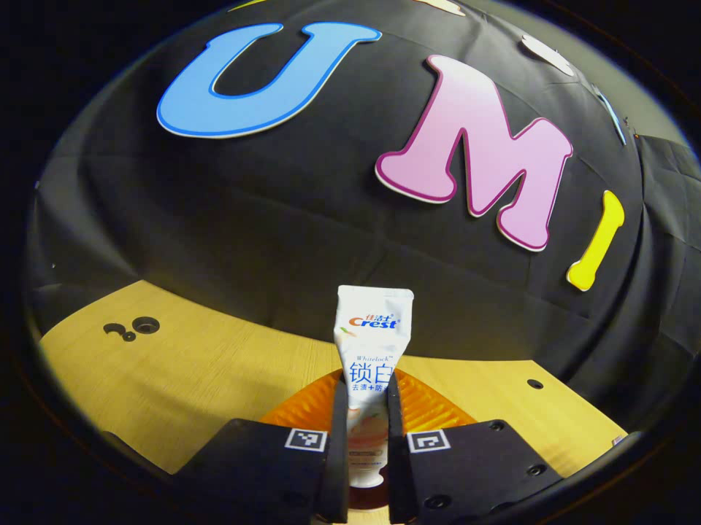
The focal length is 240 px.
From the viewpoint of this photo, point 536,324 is 16 inches away.
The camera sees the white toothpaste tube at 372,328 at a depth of 5 inches.
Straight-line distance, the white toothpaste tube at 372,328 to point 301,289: 9 inches.
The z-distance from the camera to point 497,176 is 11 inches.
